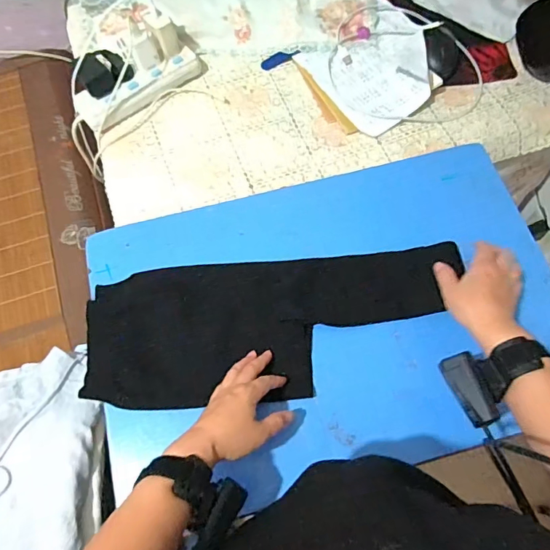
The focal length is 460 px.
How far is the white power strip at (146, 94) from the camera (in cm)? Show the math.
Endpoints: (81, 119), (193, 52)
Real size ≈ 21.2 cm
Size in pixels = √((193 − 81)² + (119 − 52)²) = 131 px
Distance from the camera = focal length × real size / size in pixels = 460 × 21.2 / 131 = 74.4 cm
